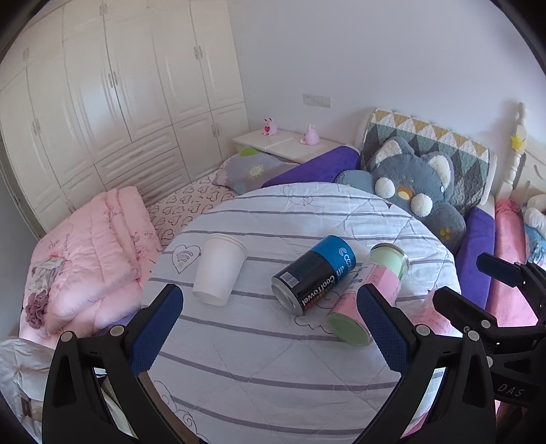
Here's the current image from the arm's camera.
Is point (x=396, y=314) more in the foreground than point (x=301, y=321)? (Y/N) Answer: Y.
Quick one: depth of point (x=425, y=192)? Answer in a sentence. Answer: By my estimate, point (x=425, y=192) is 665 millimeters from the camera.
How much distance lies between point (x=98, y=276) and point (x=415, y=275), point to point? Answer in a sentence. Answer: The actual distance between point (x=98, y=276) and point (x=415, y=275) is close to 945 millimeters.
From the camera, how far is point (x=98, y=276)? Answer in a sentence. Answer: The distance from the camera to point (x=98, y=276) comes out to 588 millimeters.
From the camera's point of view, is point (x=326, y=53) or point (x=415, y=275) farther away? Answer in a sentence. Answer: Of the pair point (x=415, y=275) and point (x=326, y=53), the one farther out is point (x=326, y=53).
Tell me the distance from the viewpoint to point (x=171, y=112). Answer in a sentence. Answer: The distance from the camera to point (x=171, y=112) comes out to 1548 millimeters.
